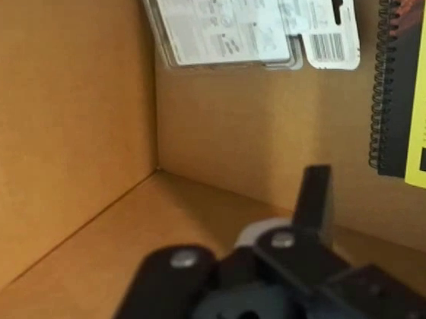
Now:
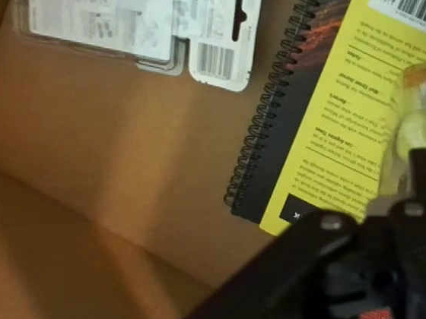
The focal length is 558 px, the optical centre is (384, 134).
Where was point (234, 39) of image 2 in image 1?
[338, 22]
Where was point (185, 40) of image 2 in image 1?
[298, 36]
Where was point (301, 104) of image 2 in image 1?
[412, 64]
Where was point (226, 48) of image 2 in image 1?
[333, 33]
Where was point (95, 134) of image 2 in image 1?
[251, 133]
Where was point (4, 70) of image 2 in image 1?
[168, 99]
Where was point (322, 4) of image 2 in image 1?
out of view
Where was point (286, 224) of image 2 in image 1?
out of view
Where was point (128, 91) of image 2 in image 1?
[266, 91]
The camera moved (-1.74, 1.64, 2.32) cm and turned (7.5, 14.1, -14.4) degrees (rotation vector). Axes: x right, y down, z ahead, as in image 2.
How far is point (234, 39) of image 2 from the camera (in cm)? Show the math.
Match in image 1: (338, 22)
Lens distortion: small
Without the rotation = (338, 22) rotated by (-7.5, -14.1, 14.4) degrees = (219, 67)
Shift in y = 67 - 39 = 28 px
Pixels from centre = 67 - 134 = -67 px
Depth = (focal length × move down - pixels from centre × move ahead) / shift = (558 × 1.64 - (-67) × 2.32) / 28 = (915.12 - (-155.44)) / 28 = 1070.56 / 28 = 38.2 cm
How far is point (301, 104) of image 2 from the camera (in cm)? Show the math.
Match in image 1: (412, 64)
Lens distortion: small
Without the rotation = (412, 64) rotated by (-7.5, -14.1, 14.4) degrees = (282, 128)
Shift in y = 128 - 104 = 24 px
Pixels from centre = 128 - 134 = -6 px
Depth = (focal length × move down - pixels from centre × move ahead) / shift = (558 × 1.64 - (-6) × 2.32) / 24 = (915.12 - (-13.92)) / 24 = 929.04 / 24 = 38.7 cm
